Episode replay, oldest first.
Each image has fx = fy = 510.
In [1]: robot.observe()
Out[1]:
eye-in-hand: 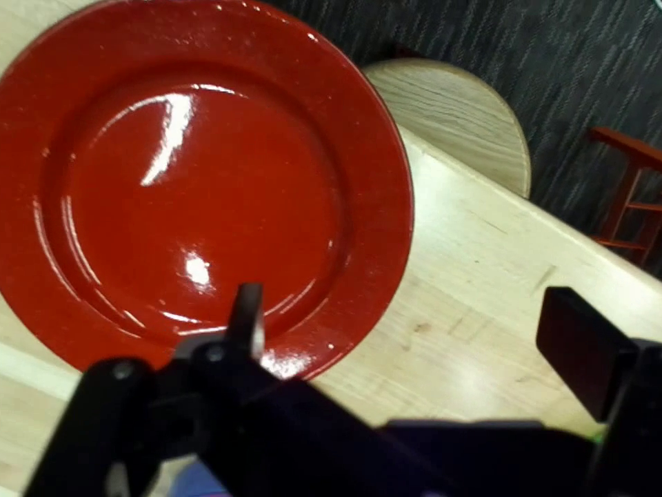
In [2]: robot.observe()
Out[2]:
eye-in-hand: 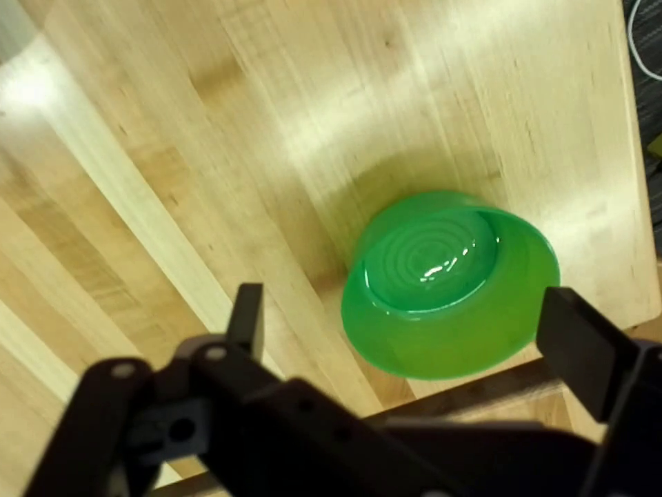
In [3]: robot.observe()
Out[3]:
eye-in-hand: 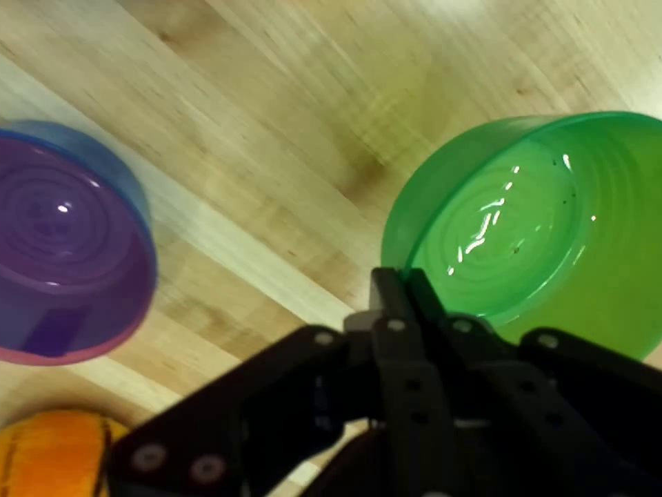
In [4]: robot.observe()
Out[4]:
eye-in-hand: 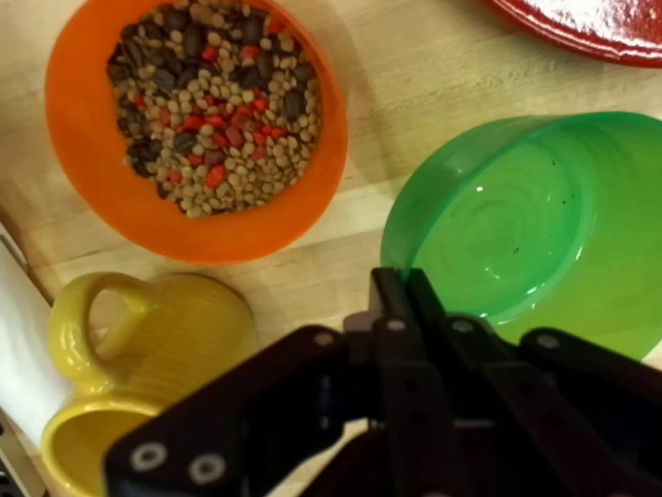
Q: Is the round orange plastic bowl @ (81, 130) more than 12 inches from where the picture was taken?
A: no
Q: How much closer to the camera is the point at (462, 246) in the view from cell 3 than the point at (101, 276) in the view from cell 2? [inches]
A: 3.7 inches
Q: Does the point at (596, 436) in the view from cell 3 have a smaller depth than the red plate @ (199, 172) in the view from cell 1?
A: yes
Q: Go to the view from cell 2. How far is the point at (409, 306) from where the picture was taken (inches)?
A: 13.1 inches
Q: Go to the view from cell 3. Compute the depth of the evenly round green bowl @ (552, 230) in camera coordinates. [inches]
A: 8.6 inches
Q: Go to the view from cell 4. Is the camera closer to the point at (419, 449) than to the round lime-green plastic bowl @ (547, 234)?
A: yes
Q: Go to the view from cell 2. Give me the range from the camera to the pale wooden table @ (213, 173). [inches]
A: 11.0 inches
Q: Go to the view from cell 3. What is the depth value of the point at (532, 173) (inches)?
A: 8.0 inches
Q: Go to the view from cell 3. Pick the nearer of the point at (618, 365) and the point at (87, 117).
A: the point at (618, 365)
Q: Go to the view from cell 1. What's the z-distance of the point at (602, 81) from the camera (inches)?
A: 48.4 inches
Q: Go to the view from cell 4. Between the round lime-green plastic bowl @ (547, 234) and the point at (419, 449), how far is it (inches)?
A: 6.5 inches
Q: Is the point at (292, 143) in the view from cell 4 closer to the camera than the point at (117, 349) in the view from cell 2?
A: yes
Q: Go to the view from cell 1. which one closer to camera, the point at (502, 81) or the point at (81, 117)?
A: the point at (81, 117)
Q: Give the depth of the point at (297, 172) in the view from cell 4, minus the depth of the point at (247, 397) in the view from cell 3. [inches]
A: 5.8 inches
